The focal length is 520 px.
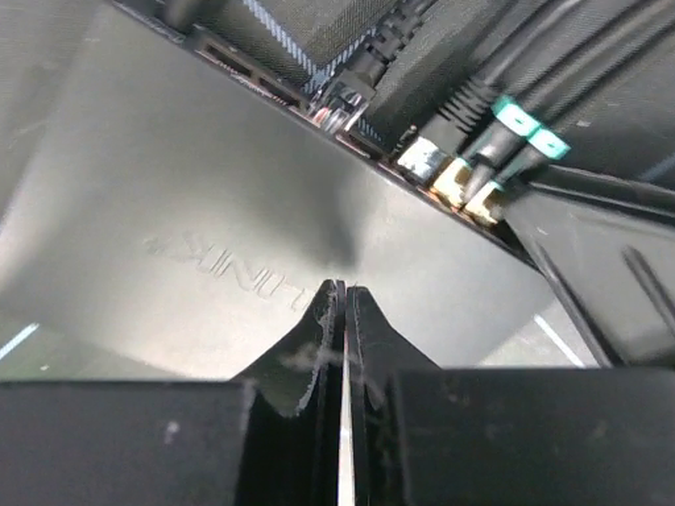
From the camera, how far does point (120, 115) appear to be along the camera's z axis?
12.0 cm

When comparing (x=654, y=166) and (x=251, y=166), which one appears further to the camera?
(x=654, y=166)

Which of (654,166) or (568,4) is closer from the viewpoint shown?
(568,4)

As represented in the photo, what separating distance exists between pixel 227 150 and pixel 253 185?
0.038ft

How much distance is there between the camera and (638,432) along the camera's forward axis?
31 millimetres

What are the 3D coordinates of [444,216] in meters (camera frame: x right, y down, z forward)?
(0.031, -0.010, 0.147)

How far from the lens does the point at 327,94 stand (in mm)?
143

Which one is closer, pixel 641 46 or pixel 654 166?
pixel 641 46

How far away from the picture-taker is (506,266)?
16.2 centimetres

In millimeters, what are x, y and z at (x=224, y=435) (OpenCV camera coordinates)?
(-7, 11, 32)

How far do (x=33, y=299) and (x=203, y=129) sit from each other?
0.072 meters

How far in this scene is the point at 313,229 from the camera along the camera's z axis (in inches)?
5.68

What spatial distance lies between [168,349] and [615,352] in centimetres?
14.0

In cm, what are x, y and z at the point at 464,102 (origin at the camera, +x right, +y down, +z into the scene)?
(3.7, -4.4, 14.9)

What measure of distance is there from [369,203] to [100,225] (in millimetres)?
71

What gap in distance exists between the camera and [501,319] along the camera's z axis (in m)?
0.177

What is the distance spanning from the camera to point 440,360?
0.613 feet

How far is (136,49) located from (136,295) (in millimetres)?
70

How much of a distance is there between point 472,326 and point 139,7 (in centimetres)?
13.7

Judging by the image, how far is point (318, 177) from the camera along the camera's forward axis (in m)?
0.135

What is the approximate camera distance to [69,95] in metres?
0.116
